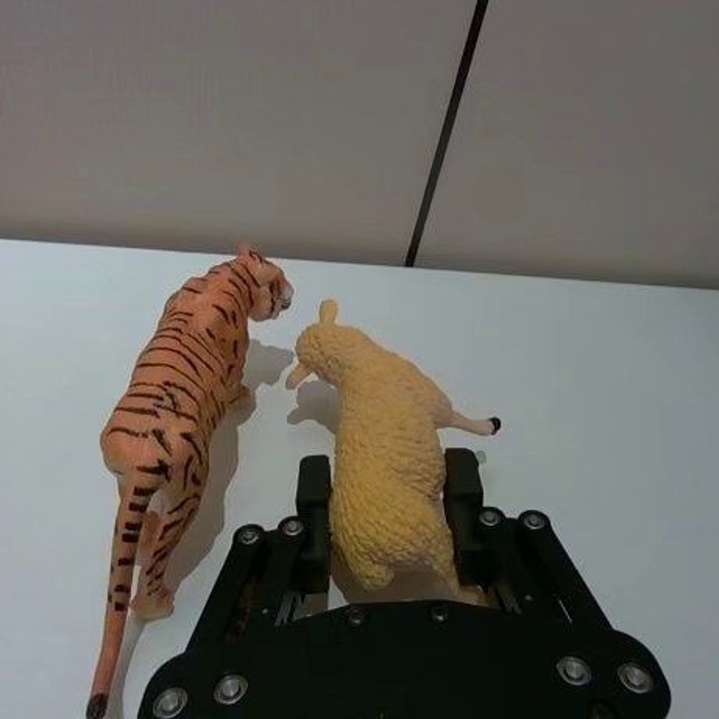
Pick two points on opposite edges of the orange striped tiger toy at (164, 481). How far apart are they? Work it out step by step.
Real span ~ 2.6 cm
Edge pixels: (103, 457), (202, 496)
Span in pixels = sqrt((202 - 103)**2 + (496 - 457)**2) = 106 px
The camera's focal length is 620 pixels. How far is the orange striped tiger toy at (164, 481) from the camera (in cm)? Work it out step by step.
Depth = focal length * real span / span in pixels = 620 * 2.6 / 106 = 15.2 cm
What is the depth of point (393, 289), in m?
0.28
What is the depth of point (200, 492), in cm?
14.9
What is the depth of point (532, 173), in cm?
28.5
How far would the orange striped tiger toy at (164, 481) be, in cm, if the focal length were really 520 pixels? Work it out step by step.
Depth = focal length * real span / span in pixels = 520 * 2.6 / 106 = 12.8 cm
